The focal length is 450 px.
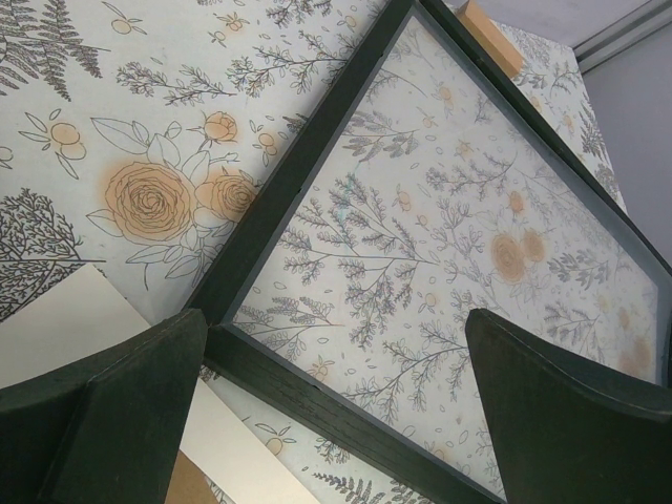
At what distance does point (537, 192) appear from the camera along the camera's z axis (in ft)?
1.30

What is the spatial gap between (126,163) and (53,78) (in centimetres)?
4.7

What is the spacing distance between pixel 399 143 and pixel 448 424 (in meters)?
0.19

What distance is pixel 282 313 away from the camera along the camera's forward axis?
9.05 inches

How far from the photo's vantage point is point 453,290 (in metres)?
0.30

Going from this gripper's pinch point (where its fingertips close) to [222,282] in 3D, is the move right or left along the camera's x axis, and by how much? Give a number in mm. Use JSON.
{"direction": "left", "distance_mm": 52}

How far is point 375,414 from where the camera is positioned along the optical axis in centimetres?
24.5

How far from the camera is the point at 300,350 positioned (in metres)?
0.23

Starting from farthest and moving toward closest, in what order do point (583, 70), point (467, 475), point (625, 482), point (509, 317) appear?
point (583, 70) → point (509, 317) → point (467, 475) → point (625, 482)

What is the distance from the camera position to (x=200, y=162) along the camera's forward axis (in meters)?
0.23

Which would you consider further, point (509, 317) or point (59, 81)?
point (509, 317)

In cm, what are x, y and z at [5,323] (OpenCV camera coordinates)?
(-12.0, 2.6, 16.5)

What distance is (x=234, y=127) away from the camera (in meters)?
0.24

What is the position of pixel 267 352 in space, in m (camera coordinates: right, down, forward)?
(-0.031, 0.046, 0.207)

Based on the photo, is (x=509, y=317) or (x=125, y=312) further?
(x=509, y=317)

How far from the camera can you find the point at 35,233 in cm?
18.0

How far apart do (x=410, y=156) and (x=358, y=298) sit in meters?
0.12

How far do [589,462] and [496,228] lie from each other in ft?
0.96

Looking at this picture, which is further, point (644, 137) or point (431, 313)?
point (644, 137)

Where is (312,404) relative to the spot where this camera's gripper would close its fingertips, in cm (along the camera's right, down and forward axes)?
(-1.2, 5.3, 6.6)

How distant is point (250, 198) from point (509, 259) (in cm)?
21.4

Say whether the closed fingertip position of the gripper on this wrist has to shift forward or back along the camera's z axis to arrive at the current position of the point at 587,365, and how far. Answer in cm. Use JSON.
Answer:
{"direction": "back", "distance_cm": 5.6}

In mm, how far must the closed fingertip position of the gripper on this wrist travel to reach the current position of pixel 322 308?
95

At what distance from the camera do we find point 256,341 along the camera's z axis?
208 mm

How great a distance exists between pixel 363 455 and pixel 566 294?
24.8 centimetres

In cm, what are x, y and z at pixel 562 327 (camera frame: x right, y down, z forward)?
(18.6, 6.2, 36.5)

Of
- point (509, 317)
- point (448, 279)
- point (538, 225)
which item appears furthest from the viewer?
point (538, 225)
